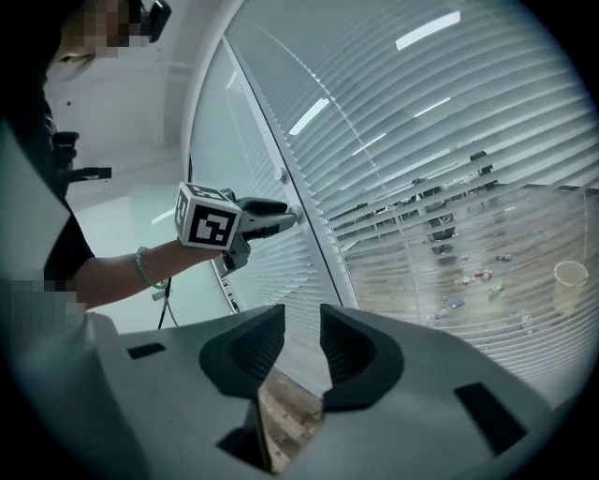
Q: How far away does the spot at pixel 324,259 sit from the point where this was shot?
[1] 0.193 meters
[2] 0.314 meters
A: [2] 0.314 meters
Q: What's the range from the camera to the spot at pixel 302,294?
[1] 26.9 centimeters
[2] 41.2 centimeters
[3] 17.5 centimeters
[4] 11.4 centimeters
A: [2] 41.2 centimeters
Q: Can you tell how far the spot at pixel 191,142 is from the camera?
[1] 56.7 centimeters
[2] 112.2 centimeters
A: [2] 112.2 centimeters
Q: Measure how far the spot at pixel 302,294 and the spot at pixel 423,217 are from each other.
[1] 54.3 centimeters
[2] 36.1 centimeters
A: [2] 36.1 centimeters
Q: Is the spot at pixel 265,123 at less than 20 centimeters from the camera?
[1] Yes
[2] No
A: [2] No
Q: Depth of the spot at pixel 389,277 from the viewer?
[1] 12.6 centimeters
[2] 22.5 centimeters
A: [2] 22.5 centimeters
